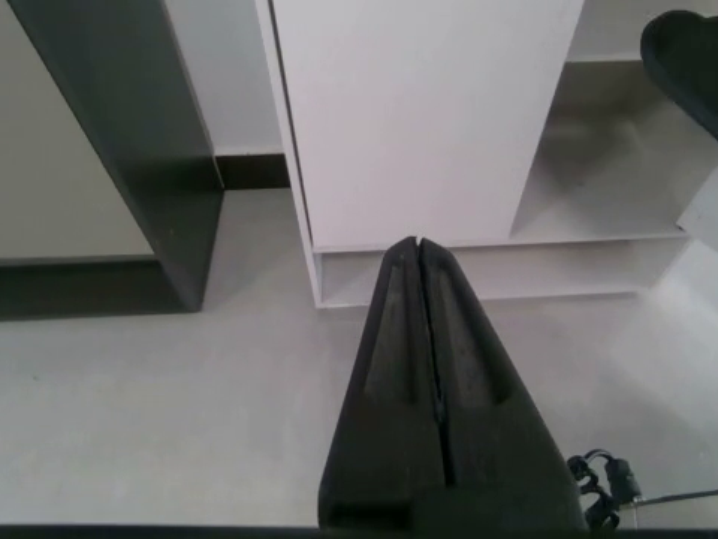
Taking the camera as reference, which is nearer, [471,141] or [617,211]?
[471,141]

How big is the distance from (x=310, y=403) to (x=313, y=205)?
0.781 feet

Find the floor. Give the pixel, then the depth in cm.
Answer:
(126, 404), 58.7 cm

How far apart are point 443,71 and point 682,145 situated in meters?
0.348

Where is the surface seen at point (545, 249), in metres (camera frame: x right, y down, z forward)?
(0.259, -0.028, 0.668)

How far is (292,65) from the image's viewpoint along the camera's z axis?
0.380 metres

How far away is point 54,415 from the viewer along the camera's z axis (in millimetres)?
583

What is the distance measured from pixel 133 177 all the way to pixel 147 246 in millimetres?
84

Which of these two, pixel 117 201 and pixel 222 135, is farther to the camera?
pixel 222 135

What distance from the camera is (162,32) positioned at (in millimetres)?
573

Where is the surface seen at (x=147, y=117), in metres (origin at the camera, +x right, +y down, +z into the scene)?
(-0.223, -0.161, 0.529)

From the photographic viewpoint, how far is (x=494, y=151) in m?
0.453

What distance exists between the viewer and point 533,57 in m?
0.381

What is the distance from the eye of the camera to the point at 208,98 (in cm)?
67.5

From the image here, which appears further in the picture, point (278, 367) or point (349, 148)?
point (278, 367)

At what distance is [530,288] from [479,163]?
0.244m

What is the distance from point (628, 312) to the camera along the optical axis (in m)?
0.643

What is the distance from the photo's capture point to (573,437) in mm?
552
